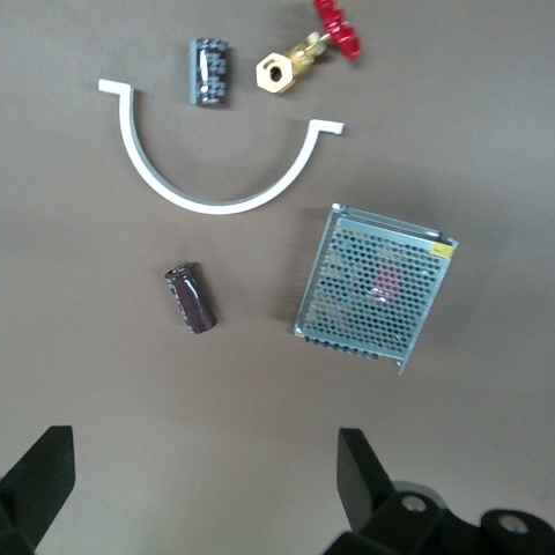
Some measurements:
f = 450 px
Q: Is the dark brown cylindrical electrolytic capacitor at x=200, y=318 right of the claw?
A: no
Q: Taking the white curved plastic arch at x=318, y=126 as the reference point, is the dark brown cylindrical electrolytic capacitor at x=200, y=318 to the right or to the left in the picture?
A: left
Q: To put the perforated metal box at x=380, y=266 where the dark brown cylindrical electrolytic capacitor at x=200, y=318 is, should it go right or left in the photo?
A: left
